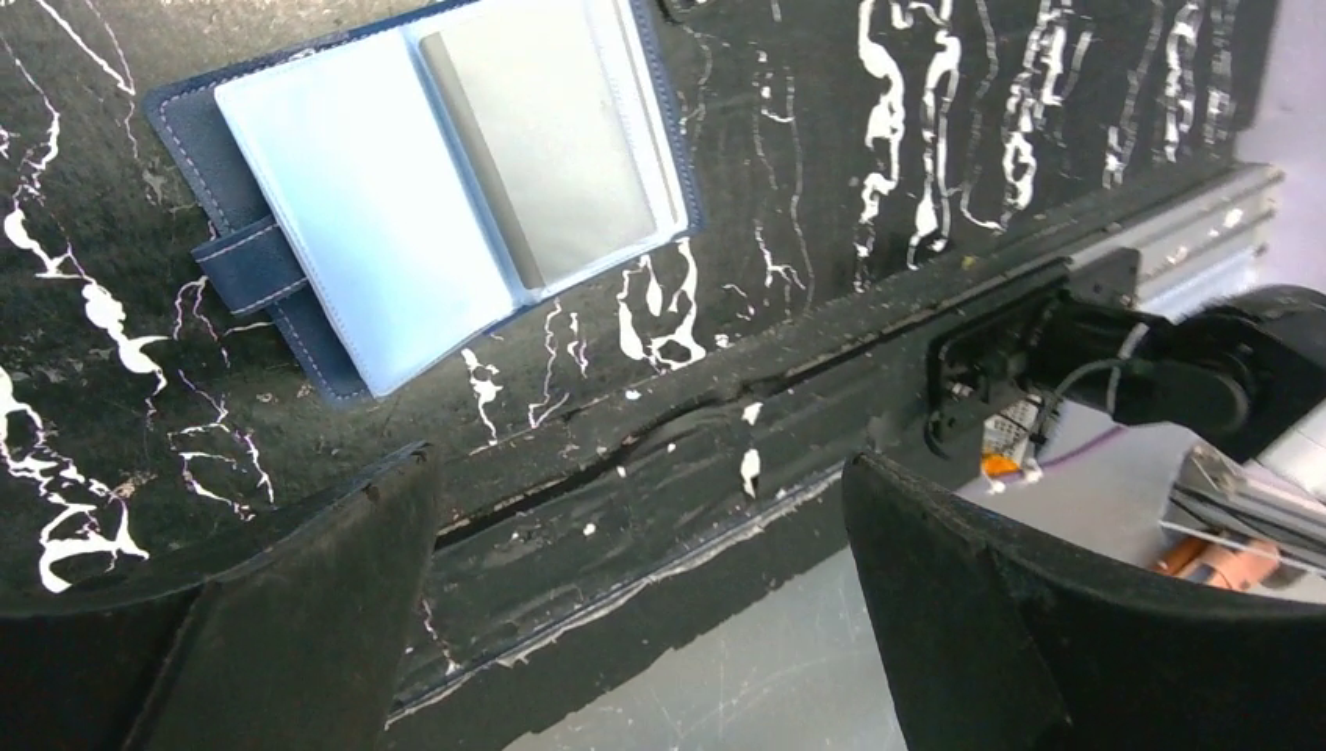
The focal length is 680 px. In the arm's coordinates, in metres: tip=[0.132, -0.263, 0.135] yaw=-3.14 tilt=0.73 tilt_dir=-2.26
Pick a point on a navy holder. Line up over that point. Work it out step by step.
Navy holder: at (391, 172)
Spot straight below the gripper: (478, 335)
Error right in the picture ≈ -0.028 m
Error up in the picture ≈ 0.059 m
Picture right, in the arm's axes = (cos(yaw), sin(yaw)) = (cos(-3.14), sin(-3.14)) = (-1.000, -0.002)
Picture up, in the arm's axes = (-sin(yaw), cos(yaw)) = (0.002, -1.000)
Move = error right × picture right + error up × picture up = -0.028 × (-1.000, -0.002) + 0.059 × (0.002, -1.000) = (0.028, -0.059) m
Target = tip + move = (0.132, -0.263) + (0.028, -0.059) = (0.160, -0.322) m
Length of the move = √(0.028² + (-0.059)²) = 0.065 m
Already lined up (within 0.02 m)? 0.065 ≥ 0.02, so no
